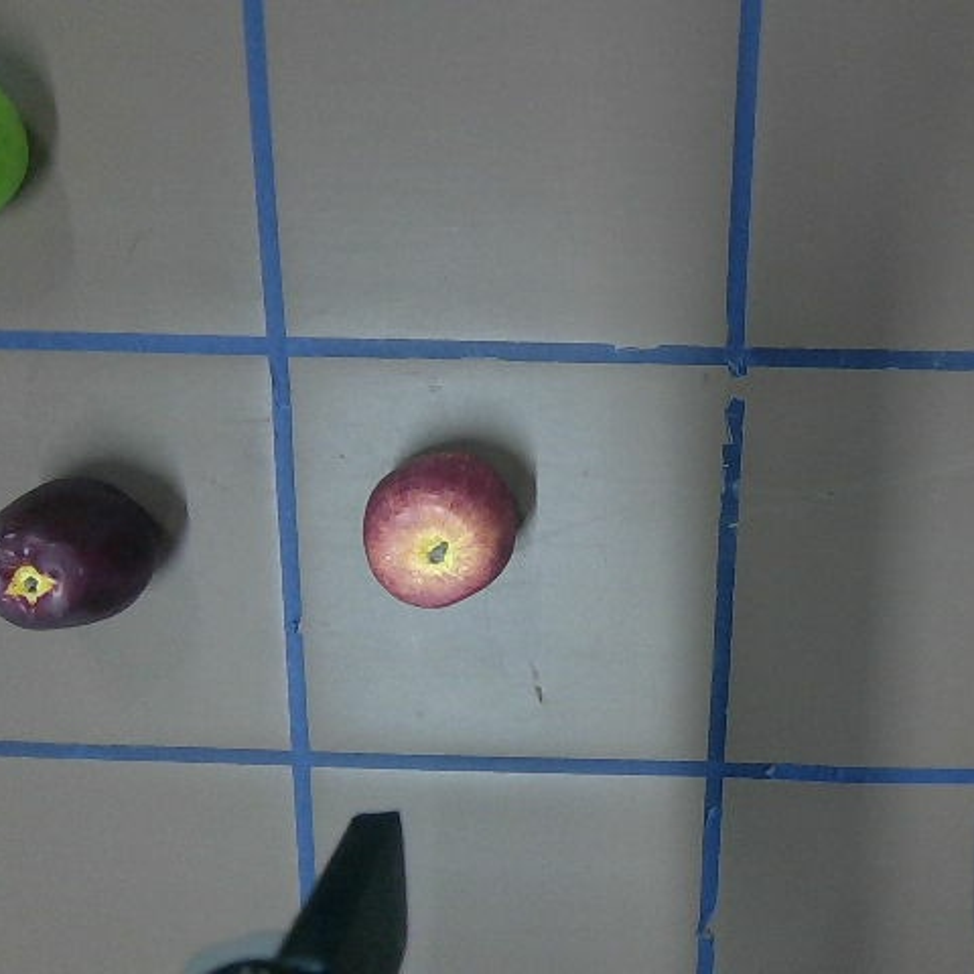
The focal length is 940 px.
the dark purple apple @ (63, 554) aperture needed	8.0 centimeters.
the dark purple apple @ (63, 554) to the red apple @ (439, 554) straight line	17.5 centimeters.
